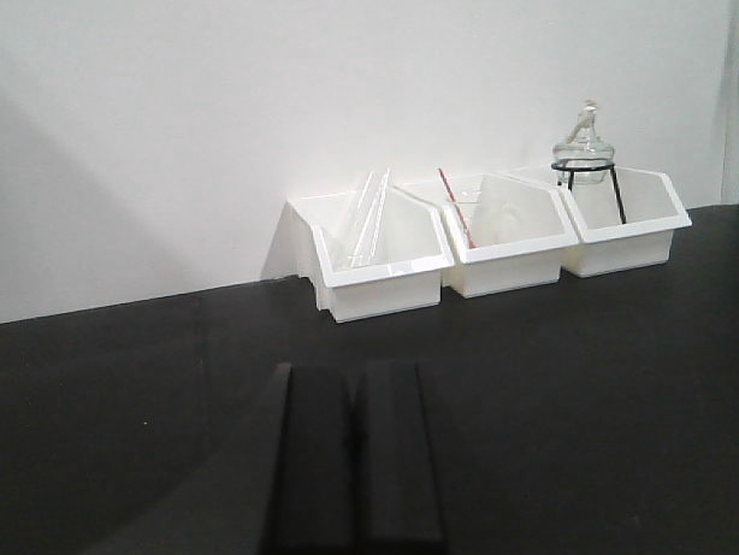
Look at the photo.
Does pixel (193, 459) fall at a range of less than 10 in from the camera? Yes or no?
No.
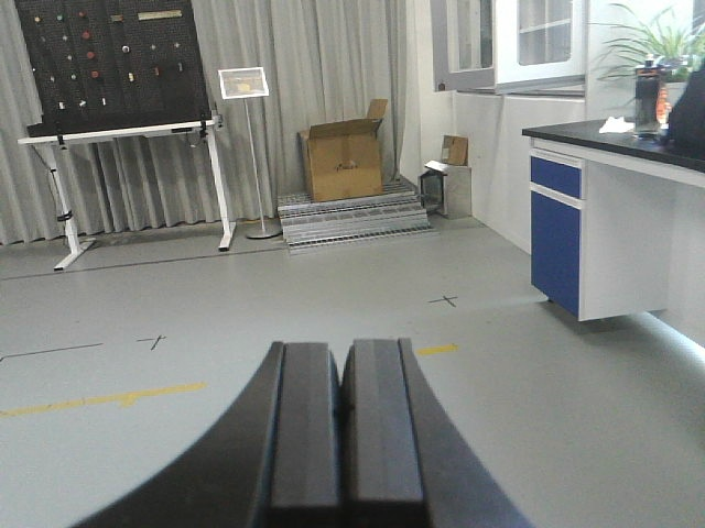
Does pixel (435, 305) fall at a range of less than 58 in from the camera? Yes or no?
No.
